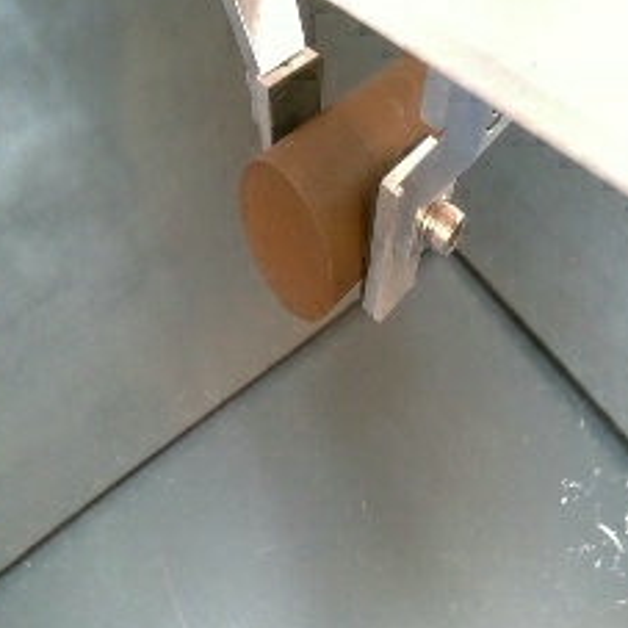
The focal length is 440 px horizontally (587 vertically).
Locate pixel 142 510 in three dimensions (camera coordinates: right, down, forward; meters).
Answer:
(-0.099, 0.085, 0.245)

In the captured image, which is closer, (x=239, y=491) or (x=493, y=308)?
(x=239, y=491)

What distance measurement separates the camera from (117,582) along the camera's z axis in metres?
0.23

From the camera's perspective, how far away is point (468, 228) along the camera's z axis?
318 millimetres

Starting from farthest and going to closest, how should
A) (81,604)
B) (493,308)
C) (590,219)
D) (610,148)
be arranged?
(493,308)
(590,219)
(81,604)
(610,148)

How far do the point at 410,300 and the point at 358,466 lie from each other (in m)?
0.10

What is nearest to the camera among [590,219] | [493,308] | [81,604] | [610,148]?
[610,148]

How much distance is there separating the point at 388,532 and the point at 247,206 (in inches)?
6.53

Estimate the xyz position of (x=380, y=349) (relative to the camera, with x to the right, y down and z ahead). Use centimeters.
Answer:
(4.5, 1.8, 29.3)

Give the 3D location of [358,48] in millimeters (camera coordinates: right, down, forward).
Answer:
(29, -130, 285)

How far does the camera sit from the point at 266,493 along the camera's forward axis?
9.81 inches

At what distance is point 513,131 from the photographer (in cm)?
30.3

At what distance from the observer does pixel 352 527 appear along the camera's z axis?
24.0 cm

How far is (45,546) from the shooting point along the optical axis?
237mm

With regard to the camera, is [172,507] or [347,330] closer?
[172,507]

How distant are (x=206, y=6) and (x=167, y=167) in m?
0.07

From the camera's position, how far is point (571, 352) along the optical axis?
274 millimetres

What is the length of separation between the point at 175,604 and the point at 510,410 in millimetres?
213

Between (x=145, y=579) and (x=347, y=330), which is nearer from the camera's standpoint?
(x=145, y=579)

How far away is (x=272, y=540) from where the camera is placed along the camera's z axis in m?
0.24

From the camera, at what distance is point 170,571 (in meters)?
0.23

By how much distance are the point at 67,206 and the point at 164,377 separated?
0.09 metres

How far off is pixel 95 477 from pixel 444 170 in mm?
226
